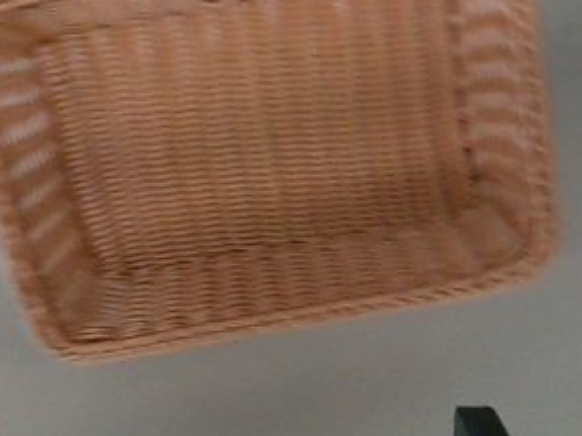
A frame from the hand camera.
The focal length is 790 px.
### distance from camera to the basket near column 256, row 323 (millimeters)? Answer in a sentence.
The distance between the camera and the basket near column 256, row 323 comes out to 509 millimeters.

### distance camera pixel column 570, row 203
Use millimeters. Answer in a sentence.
Relative to the camera, pixel column 570, row 203 sits at a depth of 565 millimeters.

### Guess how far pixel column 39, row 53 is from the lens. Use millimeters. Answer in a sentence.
Pixel column 39, row 53 is at a depth of 510 millimeters.

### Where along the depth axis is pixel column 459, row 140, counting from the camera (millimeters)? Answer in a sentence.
The distance from the camera to pixel column 459, row 140 is 545 millimeters.

